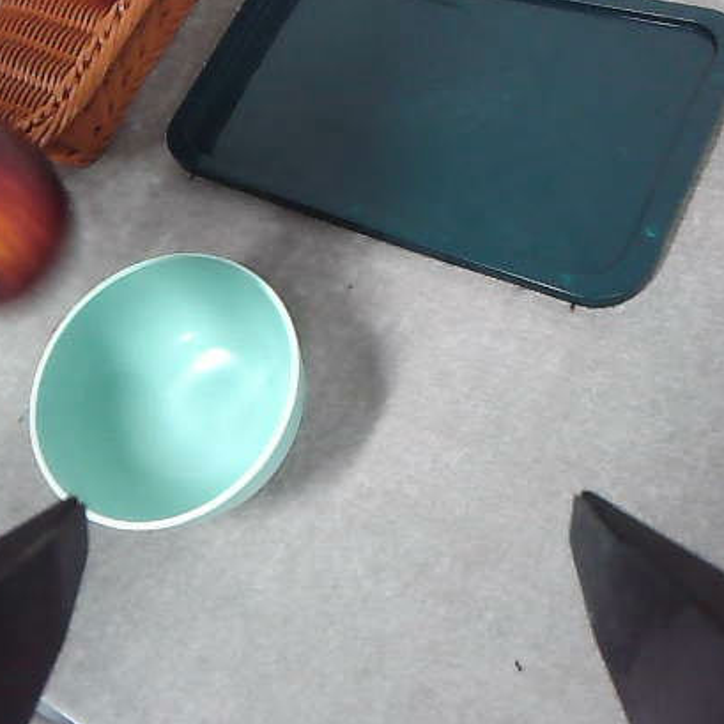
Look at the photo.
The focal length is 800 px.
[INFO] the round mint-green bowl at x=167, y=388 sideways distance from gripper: Left by 3.1 in.
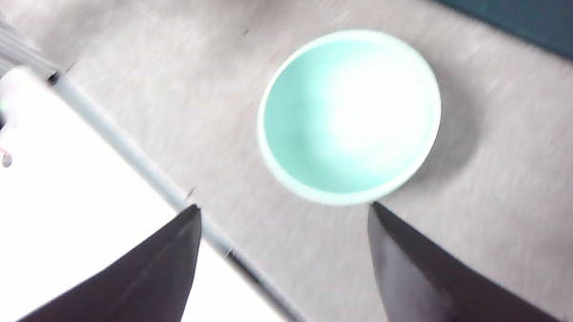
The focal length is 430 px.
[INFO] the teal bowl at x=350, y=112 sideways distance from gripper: Right by 2.1 in.
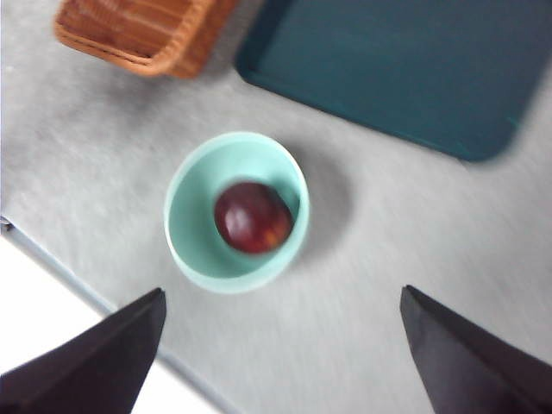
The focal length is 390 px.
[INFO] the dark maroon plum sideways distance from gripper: Left by 0.9 in.
